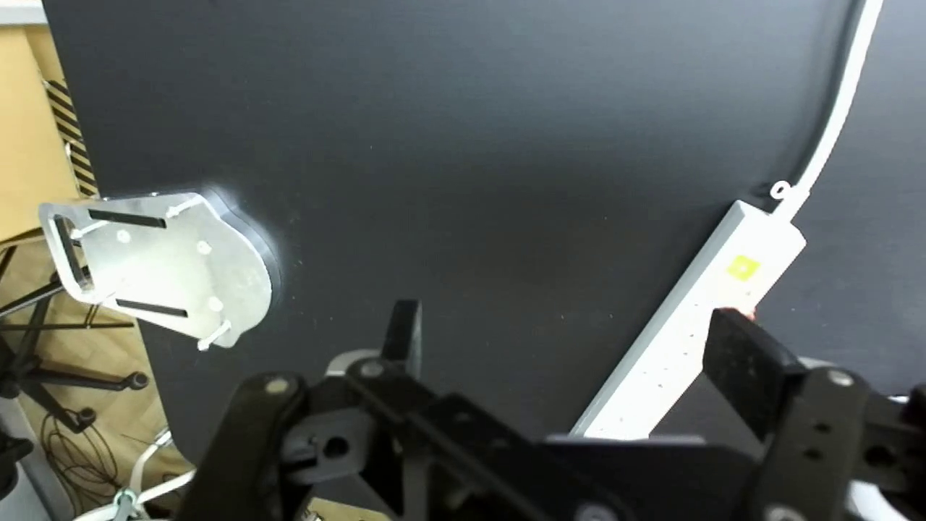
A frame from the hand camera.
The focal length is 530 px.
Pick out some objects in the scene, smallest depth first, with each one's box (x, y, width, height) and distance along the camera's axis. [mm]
- white power strip: [572, 201, 234, 239]; 424 mm
- silver metal plate: [39, 192, 234, 158]; 610 mm
- black office chair: [0, 247, 149, 186]; 2102 mm

